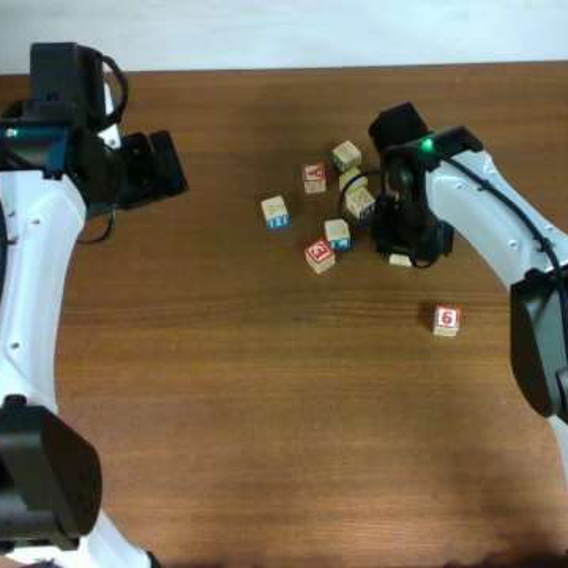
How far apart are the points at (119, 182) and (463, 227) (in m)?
0.32
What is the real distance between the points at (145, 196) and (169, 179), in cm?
3.4
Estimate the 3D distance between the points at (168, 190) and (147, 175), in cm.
2.8
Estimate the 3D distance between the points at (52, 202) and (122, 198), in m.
0.20
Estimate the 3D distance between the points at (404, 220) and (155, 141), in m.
0.29
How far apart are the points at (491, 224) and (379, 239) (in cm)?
26.5
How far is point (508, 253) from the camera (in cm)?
59.7
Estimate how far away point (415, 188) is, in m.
0.72
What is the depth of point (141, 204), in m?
0.72
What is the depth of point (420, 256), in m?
0.89
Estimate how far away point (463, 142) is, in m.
0.70
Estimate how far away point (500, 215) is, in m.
0.62
